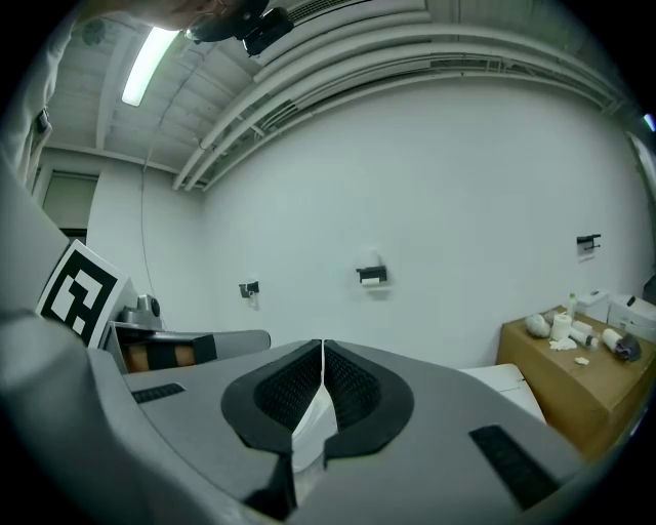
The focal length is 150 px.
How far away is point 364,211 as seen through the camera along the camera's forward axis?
0.961m

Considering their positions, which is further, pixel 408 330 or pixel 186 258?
pixel 186 258

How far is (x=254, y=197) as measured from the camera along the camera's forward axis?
138.3 centimetres

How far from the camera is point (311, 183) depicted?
1.122m

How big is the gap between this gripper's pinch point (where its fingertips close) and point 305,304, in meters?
1.076

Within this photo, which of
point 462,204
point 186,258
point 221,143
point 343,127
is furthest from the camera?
point 186,258

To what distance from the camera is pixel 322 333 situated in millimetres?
1080

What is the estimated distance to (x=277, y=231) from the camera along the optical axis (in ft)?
4.105

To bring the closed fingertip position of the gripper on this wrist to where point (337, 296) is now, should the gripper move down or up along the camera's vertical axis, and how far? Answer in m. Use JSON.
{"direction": "down", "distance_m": 0.185}

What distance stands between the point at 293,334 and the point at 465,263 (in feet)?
4.309

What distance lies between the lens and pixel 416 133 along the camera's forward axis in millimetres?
804

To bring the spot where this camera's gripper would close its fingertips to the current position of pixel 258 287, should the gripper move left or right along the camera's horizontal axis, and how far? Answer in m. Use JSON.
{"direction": "left", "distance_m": 0.631}

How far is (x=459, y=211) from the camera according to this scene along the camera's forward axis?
0.727 metres

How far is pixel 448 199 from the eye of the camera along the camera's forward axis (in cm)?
75.2

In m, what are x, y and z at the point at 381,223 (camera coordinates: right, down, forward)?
(0.335, -0.242, 0.918)

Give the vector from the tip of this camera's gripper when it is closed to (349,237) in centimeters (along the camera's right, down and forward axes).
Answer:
(14.5, -21.4, 89.7)

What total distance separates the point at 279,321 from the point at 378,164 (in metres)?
1.432

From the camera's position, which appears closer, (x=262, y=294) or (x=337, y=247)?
(x=337, y=247)

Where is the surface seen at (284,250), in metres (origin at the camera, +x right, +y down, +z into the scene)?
(-0.351, -0.090, 1.219)

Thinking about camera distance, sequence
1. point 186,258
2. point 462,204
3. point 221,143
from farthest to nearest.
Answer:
point 186,258 → point 221,143 → point 462,204

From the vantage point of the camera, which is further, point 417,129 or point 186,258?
point 186,258

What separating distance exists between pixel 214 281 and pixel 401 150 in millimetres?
2335

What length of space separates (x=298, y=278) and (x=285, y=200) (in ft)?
2.155

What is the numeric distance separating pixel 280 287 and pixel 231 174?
61.87 inches

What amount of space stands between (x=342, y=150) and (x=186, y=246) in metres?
2.204

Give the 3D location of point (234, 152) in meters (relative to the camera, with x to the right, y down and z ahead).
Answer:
(-1.274, -1.492, 1.656)

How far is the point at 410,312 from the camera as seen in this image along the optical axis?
845 millimetres
